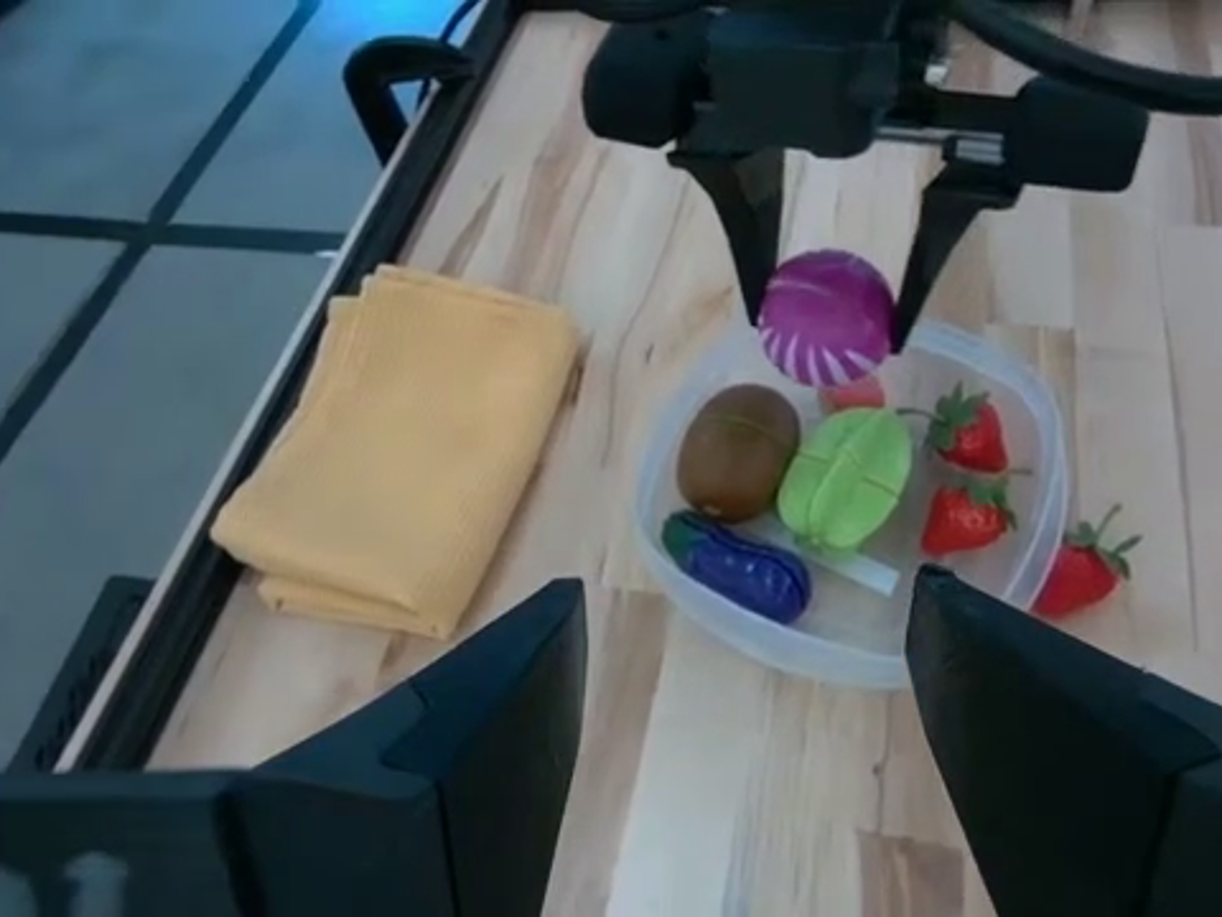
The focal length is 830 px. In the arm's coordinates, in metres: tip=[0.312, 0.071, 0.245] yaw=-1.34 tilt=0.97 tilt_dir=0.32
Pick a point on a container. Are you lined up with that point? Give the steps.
Container: at (823, 645)
Going straight down, the gripper lands at: (782, 897)
Error right in the picture ≈ 0.022 m
Error up in the picture ≈ 0.077 m
Picture right, in the arm's axes = (cos(yaw), sin(yaw)) = (cos(-1.34), sin(-1.34)) = (0.229, -0.973)
Picture up, in the arm's axes = (-sin(yaw), cos(yaw)) = (0.973, 0.229)
Move = error right × picture right + error up × picture up = 0.022 × (0.229, -0.973) + 0.077 × (0.973, 0.229) = (0.080, -0.004) m
Target = tip + move = (0.312, 0.071) + (0.080, -0.004) = (0.392, 0.067) m
Distance to move = √(0.080² + (-0.004)²) = 0.080 m
Lined up (within 0.02 m)? 0.080 ≥ 0.02, so no
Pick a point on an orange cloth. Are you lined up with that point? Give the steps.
Orange cloth: at (365, 518)
Going straight down, the gripper lands at: (782, 897)
Error right in the picture ≈ -0.182 m
Error up in the picture ≈ 0.157 m
Picture right, in the arm's axes = (cos(yaw), sin(yaw)) = (cos(-1.34), sin(-1.34)) = (0.229, -0.973)
Picture up, in the arm's axes = (-sin(yaw), cos(yaw)) = (0.973, 0.229)
Move = error right × picture right + error up × picture up = -0.182 × (0.229, -0.973) + 0.157 × (0.973, 0.229) = (0.111, 0.213) m
Target = tip + move = (0.312, 0.071) + (0.111, 0.213) = (0.423, 0.284) m
Distance to move = √(0.111² + 0.213²) = 0.240 m
Lined up (within 0.02 m)? 0.240 ≥ 0.02, so no
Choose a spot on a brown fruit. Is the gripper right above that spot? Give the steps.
Brown fruit: at (739, 444)
Going straight down, the gripper lands at: (782, 897)
Error right in the picture ≈ -0.005 m
Error up in the picture ≈ 0.169 m
Picture right, in the arm's axes = (cos(yaw), sin(yaw)) = (cos(-1.34), sin(-1.34)) = (0.229, -0.973)
Picture up, in the arm's axes = (-sin(yaw), cos(yaw)) = (0.973, 0.229)
Move = error right × picture right + error up × picture up = -0.005 × (0.229, -0.973) + 0.169 × (0.973, 0.229) = (0.163, 0.044) m
Target = tip + move = (0.312, 0.071) + (0.163, 0.044) = (0.475, 0.115) m
Distance to move = √(0.163² + 0.044²) = 0.169 m
Lined up (within 0.02 m)? 0.169 ≥ 0.02, so no
